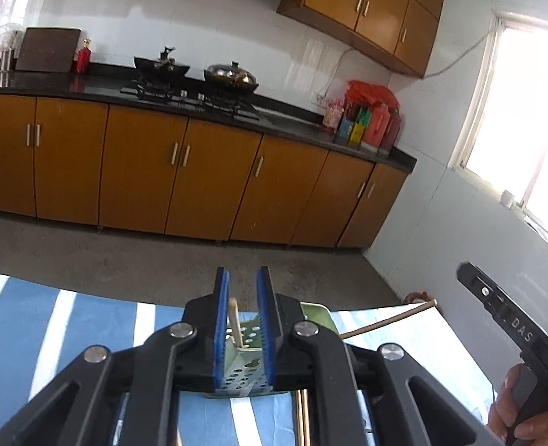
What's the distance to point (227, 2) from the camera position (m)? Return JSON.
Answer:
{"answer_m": 1.34}
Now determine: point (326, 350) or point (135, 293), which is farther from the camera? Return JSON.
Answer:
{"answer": "point (135, 293)"}
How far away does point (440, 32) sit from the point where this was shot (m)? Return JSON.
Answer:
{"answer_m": 1.49}
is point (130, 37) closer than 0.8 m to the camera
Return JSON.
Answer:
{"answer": false}
